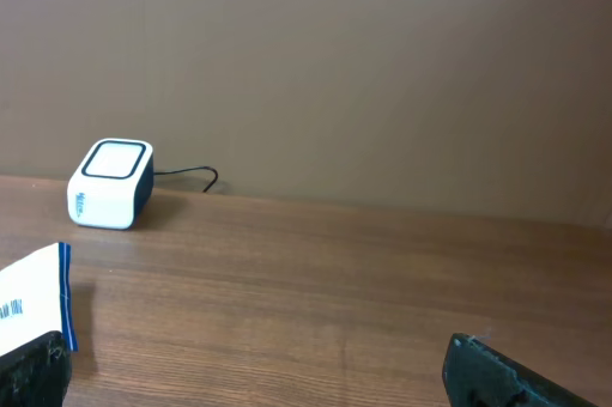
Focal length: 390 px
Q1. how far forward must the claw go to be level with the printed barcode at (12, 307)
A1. 17.1 centimeters

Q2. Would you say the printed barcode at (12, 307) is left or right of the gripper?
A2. left

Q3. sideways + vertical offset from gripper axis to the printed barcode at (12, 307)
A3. left by 19.4 centimeters, then down by 12.6 centimeters

